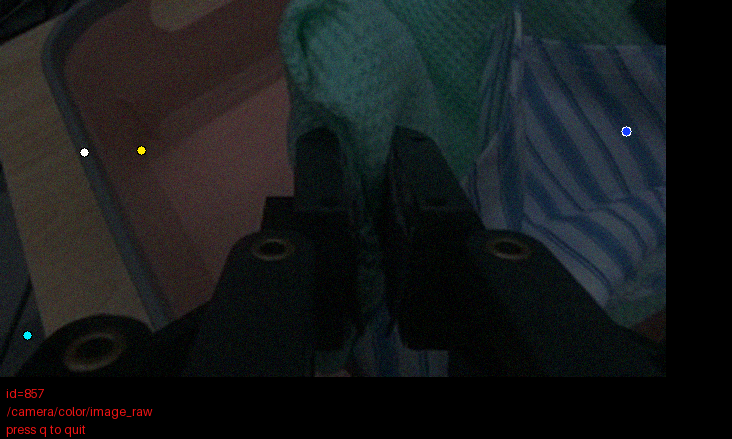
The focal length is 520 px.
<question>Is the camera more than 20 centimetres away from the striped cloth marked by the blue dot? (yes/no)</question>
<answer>no</answer>
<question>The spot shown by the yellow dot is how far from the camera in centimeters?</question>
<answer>It's about 29.1 centimetres away.</answer>
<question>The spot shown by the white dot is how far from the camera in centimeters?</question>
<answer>It's roughly 19.2 centimetres from the lens.</answer>
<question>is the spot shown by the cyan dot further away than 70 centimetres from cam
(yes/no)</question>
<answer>yes</answer>
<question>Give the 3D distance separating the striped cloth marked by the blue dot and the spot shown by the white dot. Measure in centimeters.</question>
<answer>About 17.7 centimetres apart.</answer>
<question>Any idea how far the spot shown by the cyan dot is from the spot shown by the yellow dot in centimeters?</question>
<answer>Close to 91.5 centimetres.</answer>
